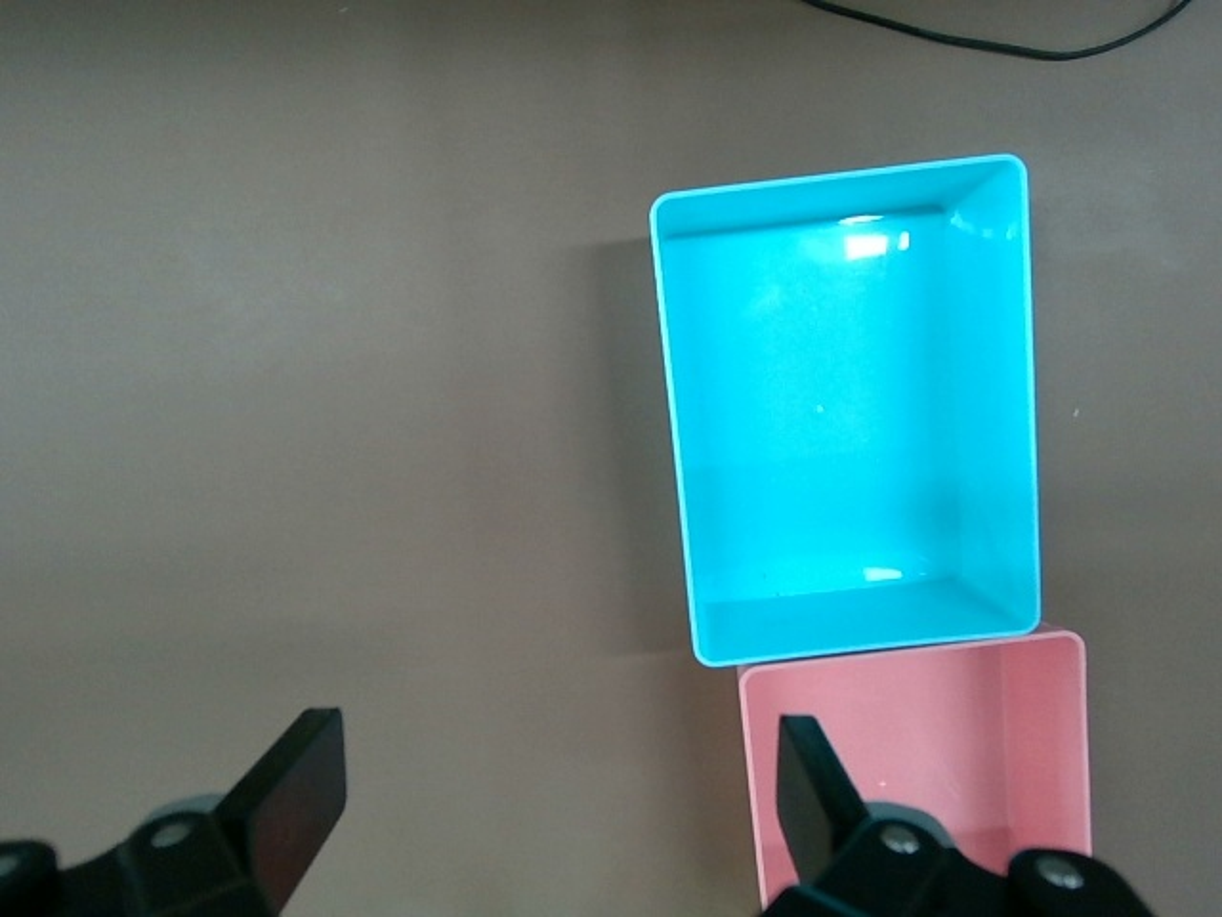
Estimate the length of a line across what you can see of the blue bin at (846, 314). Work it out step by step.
True size ≈ 25.3 cm
Edges: (673, 429), (1032, 393)
Apparent size = √((1032 − 673)² + (429 − 393)²) = 361 px
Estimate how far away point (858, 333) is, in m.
0.579
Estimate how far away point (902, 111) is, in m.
0.555
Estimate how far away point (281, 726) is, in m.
0.632
